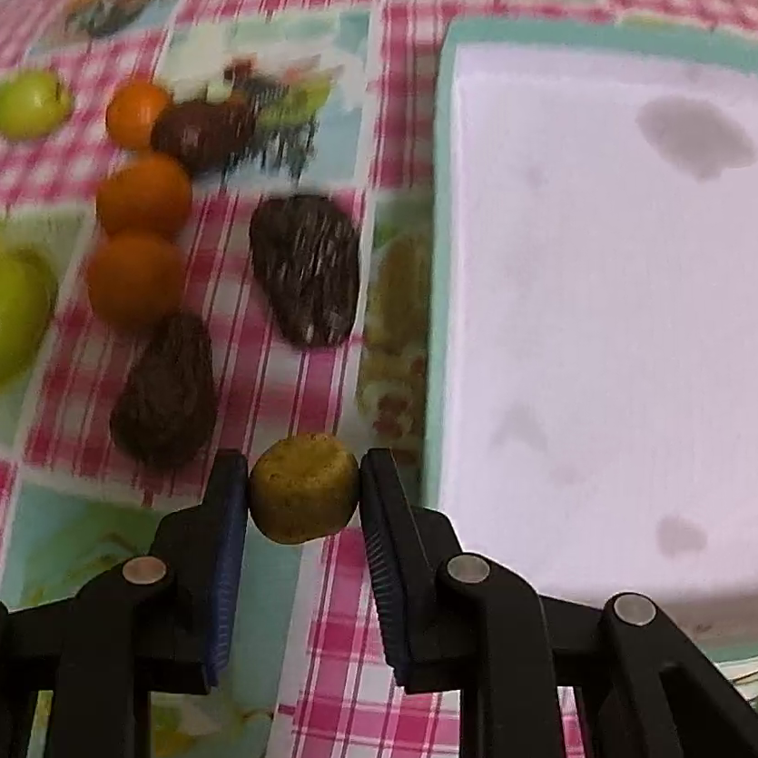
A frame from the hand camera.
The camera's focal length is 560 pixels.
(1) To drag the dark wrinkled avocado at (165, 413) toward the centre of the photo, which way should it be pulled, right or left?
Solution: right
(2) To line the dark wrinkled avocado up vertically with the small round tan fruit at (307, 478) in the picture, must the dark wrinkled avocado slide to the left?
Solution: no
